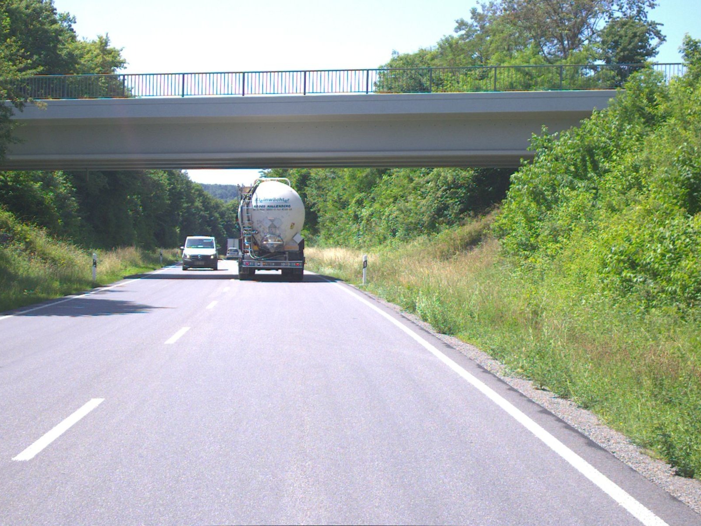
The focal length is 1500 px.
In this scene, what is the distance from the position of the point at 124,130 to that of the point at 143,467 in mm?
53728

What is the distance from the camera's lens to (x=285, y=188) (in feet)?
182

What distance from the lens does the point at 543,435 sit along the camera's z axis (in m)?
11.7

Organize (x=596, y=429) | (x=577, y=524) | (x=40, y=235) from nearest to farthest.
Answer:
(x=577, y=524) < (x=596, y=429) < (x=40, y=235)

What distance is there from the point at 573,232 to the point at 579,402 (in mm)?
29025

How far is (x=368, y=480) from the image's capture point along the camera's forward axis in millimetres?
9618

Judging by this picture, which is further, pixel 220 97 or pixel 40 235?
pixel 40 235

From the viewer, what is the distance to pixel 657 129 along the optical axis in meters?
48.3

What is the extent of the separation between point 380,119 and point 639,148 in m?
16.7

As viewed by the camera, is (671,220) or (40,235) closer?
(671,220)

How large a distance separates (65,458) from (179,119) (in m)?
52.4

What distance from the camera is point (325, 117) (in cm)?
6086

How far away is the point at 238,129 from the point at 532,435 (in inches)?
1999

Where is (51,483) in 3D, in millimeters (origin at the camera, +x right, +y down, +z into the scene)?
(-1863, 1362, 9323)

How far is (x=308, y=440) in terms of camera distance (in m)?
11.4

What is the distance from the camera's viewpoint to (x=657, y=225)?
106ft

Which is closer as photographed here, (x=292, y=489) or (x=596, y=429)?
(x=292, y=489)

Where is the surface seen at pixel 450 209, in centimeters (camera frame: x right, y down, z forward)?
(496, -262, 7462)

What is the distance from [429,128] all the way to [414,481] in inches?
2016

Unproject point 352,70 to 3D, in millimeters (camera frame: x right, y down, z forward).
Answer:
(96, -7603, 59599)

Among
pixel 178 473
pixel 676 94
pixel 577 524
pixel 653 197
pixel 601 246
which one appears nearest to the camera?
pixel 577 524

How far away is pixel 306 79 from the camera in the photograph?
59716 millimetres

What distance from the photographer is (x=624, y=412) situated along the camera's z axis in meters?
13.6
